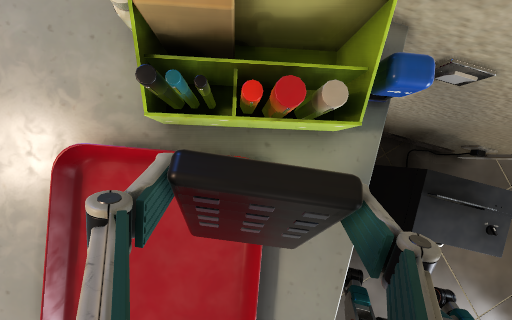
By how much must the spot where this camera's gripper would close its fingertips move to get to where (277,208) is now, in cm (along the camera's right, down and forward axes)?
(0.8, 0.6, -1.0)

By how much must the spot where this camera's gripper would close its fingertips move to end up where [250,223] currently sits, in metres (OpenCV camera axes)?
(-0.007, 0.021, 0.023)

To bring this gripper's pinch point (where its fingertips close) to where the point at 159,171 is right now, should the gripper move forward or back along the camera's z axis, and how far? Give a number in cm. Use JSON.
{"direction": "back", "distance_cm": 2.3}

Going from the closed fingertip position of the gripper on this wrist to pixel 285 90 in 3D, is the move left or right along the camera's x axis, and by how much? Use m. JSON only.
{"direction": "right", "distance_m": 0.026}

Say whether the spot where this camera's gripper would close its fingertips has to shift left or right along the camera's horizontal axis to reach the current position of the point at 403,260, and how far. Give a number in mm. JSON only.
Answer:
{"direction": "right", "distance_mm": 54}

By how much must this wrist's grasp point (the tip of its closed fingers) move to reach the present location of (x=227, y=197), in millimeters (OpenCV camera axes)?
(-18, -1, -18)

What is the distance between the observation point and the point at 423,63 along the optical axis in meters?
0.33

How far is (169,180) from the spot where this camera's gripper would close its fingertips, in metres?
0.05

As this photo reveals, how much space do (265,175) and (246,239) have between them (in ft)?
0.40

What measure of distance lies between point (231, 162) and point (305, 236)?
10.0 centimetres

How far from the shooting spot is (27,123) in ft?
1.36

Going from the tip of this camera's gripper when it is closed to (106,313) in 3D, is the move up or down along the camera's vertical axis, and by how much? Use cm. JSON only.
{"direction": "down", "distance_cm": 1.7}

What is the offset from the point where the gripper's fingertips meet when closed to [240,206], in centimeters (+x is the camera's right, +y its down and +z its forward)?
(-1.2, 0.6, -0.6)

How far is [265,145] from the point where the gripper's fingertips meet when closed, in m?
0.27

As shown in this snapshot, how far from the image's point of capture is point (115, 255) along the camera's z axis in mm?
90

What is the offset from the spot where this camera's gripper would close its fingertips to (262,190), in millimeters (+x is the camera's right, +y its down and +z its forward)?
(0, -5, -26)

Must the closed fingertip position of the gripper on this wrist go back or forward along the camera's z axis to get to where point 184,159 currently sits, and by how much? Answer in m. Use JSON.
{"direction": "back", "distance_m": 0.026}

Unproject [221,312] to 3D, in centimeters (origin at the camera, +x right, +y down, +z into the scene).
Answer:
(-5.0, 22.2, 43.5)

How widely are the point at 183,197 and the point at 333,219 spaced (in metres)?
0.08

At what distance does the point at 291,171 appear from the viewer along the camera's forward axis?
0.492 ft
